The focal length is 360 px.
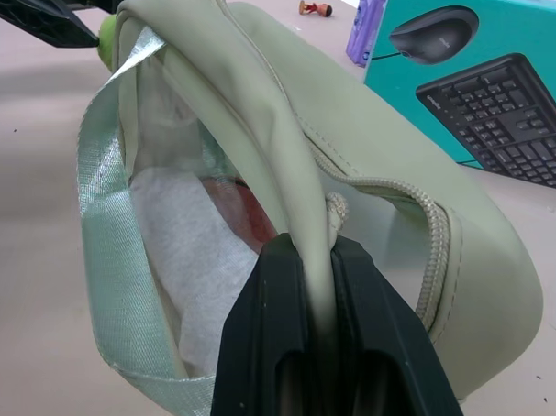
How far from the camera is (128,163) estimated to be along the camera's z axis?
0.639ft

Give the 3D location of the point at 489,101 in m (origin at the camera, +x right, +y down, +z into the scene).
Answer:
(0.192, -0.097, 0.331)

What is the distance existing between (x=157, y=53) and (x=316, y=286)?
121mm

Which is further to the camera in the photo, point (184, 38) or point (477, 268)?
point (184, 38)

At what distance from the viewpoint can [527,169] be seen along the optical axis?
0.368 m

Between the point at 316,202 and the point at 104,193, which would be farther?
the point at 104,193

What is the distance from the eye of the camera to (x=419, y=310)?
0.083 metres

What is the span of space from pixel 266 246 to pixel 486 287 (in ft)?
0.174

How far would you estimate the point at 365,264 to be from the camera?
0.075 metres

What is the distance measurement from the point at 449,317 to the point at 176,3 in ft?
0.458

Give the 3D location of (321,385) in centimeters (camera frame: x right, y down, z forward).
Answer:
(0.8, 3.3, 6.7)

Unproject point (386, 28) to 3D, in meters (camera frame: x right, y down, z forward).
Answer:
(0.094, -0.155, 0.312)

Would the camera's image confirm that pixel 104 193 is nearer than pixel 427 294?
No

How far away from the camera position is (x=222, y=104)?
0.122 metres

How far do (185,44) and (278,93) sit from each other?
0.157 feet

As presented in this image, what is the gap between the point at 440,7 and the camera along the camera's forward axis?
0.941 feet

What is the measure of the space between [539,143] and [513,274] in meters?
0.326

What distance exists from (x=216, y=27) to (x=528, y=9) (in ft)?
0.875

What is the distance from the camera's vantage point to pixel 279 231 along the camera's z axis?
0.100 m

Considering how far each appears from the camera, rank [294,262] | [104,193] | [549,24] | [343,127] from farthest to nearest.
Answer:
[549,24], [104,193], [343,127], [294,262]

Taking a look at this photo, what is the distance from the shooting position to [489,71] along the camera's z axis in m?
0.311

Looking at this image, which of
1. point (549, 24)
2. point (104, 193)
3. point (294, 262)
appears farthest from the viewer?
point (549, 24)

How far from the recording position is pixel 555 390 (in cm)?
22.4
